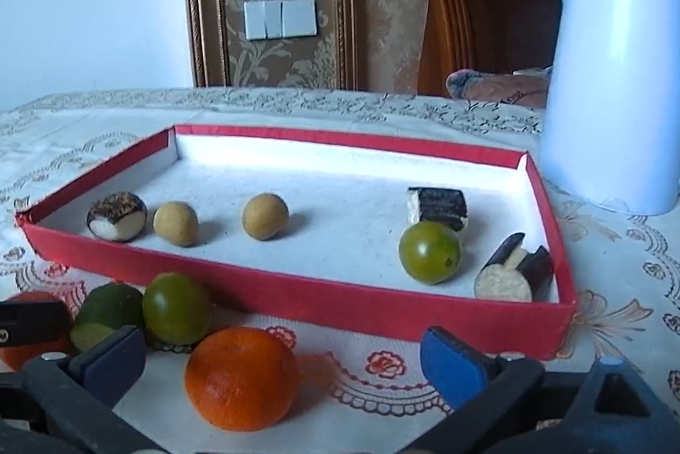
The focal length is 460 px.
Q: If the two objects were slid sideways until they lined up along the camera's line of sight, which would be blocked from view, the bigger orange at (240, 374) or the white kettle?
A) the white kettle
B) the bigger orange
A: A
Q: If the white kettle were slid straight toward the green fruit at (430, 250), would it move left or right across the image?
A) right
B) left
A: B
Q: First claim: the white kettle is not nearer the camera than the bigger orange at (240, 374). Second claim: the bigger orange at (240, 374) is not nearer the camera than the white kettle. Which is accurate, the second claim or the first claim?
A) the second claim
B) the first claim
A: B
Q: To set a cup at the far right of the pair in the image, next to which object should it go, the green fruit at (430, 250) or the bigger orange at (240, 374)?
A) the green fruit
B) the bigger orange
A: A
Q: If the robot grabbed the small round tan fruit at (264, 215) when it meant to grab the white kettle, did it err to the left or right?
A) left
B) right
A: A
